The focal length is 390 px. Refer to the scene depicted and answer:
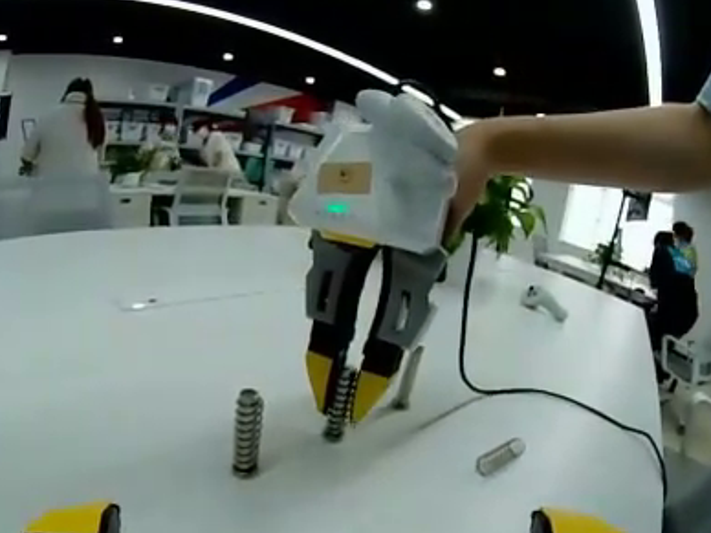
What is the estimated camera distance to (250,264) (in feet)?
2.377

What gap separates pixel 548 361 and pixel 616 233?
2.562 metres

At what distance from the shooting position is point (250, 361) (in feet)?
1.149

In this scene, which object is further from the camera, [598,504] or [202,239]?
[202,239]

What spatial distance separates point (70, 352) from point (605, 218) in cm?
559.5

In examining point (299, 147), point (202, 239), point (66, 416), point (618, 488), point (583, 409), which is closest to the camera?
point (66, 416)

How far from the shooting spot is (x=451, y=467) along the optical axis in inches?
9.68

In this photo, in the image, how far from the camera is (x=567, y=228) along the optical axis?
4.799 meters

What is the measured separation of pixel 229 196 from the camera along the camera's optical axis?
3187mm

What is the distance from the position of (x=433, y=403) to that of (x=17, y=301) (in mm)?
526

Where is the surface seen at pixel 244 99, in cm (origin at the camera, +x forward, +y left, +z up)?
(567.2, 171.1, 275.1)

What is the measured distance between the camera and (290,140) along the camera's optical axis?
5804mm

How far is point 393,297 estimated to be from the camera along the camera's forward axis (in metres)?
0.230

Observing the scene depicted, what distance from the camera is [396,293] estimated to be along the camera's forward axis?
0.751ft

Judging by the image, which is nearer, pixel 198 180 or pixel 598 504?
pixel 598 504

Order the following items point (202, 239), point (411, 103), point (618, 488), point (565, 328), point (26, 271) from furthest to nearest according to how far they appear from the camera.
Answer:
point (202, 239)
point (565, 328)
point (26, 271)
point (618, 488)
point (411, 103)

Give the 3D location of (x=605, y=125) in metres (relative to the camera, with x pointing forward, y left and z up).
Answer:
(0.230, -0.183, 0.113)

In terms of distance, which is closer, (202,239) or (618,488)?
(618,488)

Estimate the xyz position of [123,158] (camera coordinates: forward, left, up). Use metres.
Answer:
(3.001, 2.069, 1.081)

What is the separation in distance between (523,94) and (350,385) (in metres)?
5.472

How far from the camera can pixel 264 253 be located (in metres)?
0.849

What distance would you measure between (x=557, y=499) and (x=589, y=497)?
1.34 inches

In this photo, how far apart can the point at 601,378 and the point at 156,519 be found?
584 millimetres
